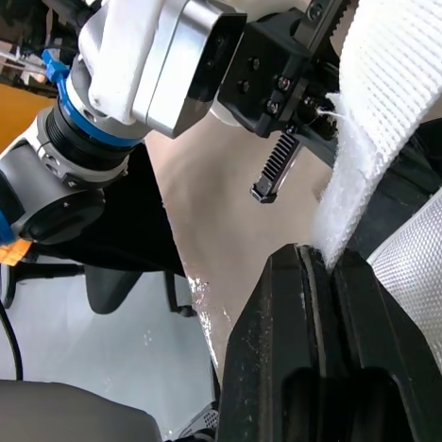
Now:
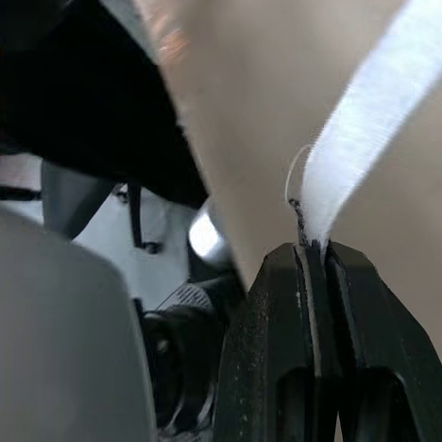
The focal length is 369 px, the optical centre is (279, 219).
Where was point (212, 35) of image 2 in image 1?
[213, 230]
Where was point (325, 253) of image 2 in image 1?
on the gripper
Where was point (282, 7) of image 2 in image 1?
[263, 225]
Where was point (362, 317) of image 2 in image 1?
on the gripper
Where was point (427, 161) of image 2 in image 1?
hidden
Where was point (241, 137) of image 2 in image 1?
hidden
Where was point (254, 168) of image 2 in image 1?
hidden
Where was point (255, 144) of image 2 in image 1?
hidden
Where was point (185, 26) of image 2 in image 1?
[193, 214]
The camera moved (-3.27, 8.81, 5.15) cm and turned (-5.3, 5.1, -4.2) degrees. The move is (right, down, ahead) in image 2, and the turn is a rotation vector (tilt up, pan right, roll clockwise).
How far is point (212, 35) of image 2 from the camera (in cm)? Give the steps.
In image 1: (213, 230)
Lens distortion: small
Without the rotation = (213, 230) rotated by (5.3, -5.1, 4.2) degrees = (179, 190)
Parallax in y = 190 - 35 = 155 px
Pixels from centre = 190 - 219 = -29 px
Depth = (focal length × move down - pixels from centre × move ahead) / parallax = (369 × 8.81 - (-29) × 5.15) / 155 = (3250.89 - (-149.35)) / 155 = 3400.24 / 155 = 21.9 cm
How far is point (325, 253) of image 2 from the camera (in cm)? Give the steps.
In image 1: it moves with the camera, so can't triangulate
Estimated depth ≈ 8.1 cm
